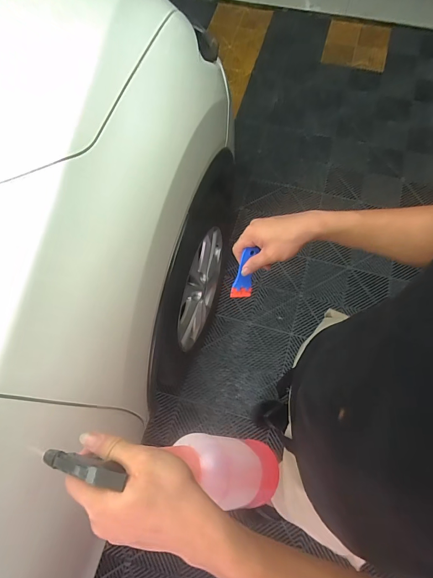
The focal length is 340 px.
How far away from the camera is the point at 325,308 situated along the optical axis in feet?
5.041

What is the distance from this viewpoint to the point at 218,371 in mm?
1460

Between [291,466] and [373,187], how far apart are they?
5.488 ft

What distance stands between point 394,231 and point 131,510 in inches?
18.04

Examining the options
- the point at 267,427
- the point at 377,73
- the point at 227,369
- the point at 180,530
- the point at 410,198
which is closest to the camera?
the point at 180,530

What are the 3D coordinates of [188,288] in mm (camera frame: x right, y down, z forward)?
(-92, 1, 1152)

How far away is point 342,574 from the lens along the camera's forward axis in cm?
29.0

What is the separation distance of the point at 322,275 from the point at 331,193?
513mm

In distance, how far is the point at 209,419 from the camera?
137.5 cm

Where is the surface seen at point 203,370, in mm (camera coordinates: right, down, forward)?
(-53, 356, 1462)

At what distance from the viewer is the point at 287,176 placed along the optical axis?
185.1 centimetres

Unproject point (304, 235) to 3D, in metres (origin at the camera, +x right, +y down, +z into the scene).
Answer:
(0.132, -0.080, 0.498)

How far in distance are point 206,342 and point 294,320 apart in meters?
0.411

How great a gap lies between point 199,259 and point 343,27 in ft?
6.505

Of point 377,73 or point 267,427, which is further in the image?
point 377,73

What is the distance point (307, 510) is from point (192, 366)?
0.935 metres

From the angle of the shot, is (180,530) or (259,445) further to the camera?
(259,445)

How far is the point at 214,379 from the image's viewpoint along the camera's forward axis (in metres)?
1.449

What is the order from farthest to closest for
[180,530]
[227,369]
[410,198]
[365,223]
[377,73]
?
[377,73], [410,198], [227,369], [365,223], [180,530]

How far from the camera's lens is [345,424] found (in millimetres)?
308

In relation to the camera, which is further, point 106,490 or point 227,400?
point 227,400

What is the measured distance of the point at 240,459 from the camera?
41.5cm

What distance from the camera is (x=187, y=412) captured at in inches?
54.39
